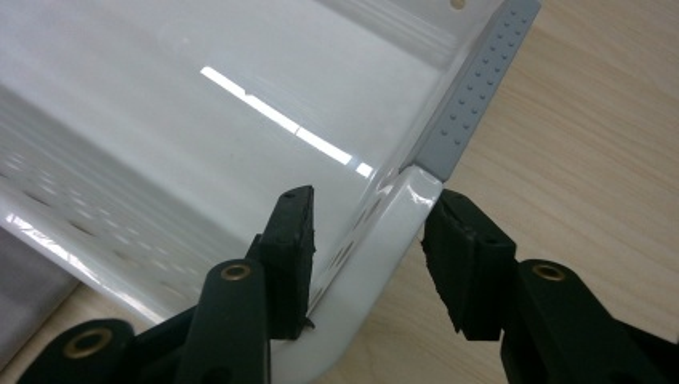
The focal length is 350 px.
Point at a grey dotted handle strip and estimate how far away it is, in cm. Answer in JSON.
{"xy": [481, 88], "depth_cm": 10.6}
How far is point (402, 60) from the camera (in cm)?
20.6
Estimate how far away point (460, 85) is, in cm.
10.6
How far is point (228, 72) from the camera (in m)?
0.191
